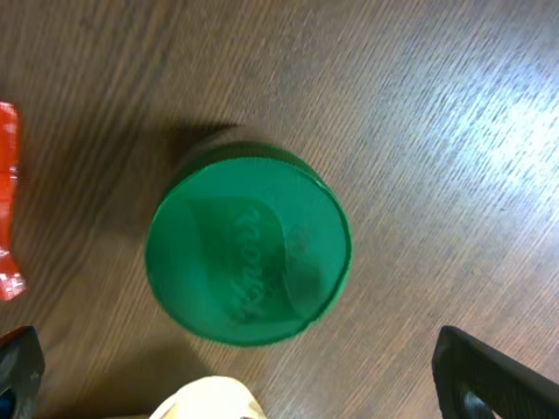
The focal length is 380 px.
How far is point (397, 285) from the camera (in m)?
0.221
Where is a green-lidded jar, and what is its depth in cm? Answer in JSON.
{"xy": [249, 242], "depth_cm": 11.7}
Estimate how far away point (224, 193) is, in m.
0.112
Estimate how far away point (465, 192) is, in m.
0.204
